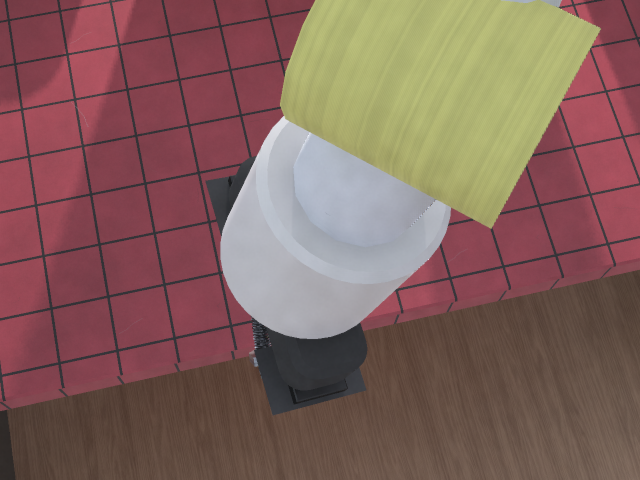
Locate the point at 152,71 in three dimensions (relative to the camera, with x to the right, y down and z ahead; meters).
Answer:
(-0.133, -0.134, 0.785)

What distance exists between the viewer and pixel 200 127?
769mm

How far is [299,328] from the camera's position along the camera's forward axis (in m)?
0.359

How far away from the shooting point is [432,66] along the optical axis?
0.754 ft

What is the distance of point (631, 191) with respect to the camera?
0.761 m

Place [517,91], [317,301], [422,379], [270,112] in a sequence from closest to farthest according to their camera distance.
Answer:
1. [517,91]
2. [317,301]
3. [270,112]
4. [422,379]

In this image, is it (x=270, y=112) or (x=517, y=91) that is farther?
(x=270, y=112)

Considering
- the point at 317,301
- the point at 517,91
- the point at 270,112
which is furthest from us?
the point at 270,112

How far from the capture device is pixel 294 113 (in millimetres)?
253

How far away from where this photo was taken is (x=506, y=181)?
23.2 centimetres

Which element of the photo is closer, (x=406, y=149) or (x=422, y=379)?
(x=406, y=149)

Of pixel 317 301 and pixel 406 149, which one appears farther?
pixel 317 301

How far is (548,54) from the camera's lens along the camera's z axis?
228mm

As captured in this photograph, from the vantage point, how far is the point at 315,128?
25.6 centimetres

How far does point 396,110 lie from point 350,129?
0.60 inches

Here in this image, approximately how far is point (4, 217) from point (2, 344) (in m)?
0.098

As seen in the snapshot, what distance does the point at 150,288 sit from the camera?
2.371 ft

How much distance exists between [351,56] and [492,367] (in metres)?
1.246

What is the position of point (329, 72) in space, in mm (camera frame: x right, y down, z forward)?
(2, -40, 238)

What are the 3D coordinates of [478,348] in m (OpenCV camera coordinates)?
(0.231, 0.158, 1.443)

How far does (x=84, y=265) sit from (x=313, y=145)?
1.539 feet

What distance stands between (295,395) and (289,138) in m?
0.120

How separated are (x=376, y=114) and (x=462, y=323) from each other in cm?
124.3
